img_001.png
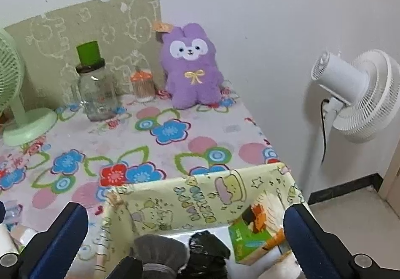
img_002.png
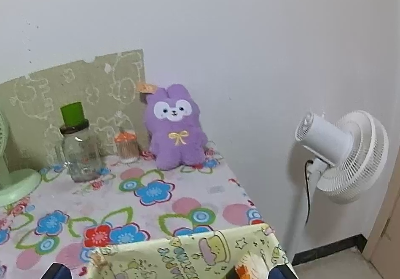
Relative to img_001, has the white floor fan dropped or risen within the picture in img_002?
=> Dropped.
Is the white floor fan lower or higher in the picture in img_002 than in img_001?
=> Lower.
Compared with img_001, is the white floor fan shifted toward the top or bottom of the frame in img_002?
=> Bottom.
